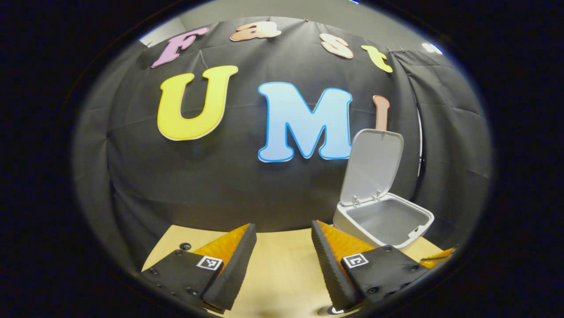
**Question:** distance camera the surface at (335, 146)
(Unit: mm) Return JSON.
**Answer:** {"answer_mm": 527}

**Question:** distance camera the surface at (187, 236)
(Unit: mm) Return JSON.
**Answer:** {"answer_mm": 476}

**Question:** distance camera the surface at (271, 67)
(Unit: mm) Return JSON.
**Answer:** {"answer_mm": 435}

**Question:** distance camera the surface at (217, 247)
(Unit: mm) Return JSON.
**Answer:** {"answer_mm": 84}

**Question:** distance camera the surface at (350, 205)
(Unit: mm) Return JSON.
**Answer:** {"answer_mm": 310}

**Question:** distance camera the surface at (338, 197)
(Unit: mm) Return JSON.
**Answer:** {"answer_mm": 588}

**Question:** Quick one: depth of the surface at (345, 65), in mm? Return JSON.
**Answer:** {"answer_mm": 483}

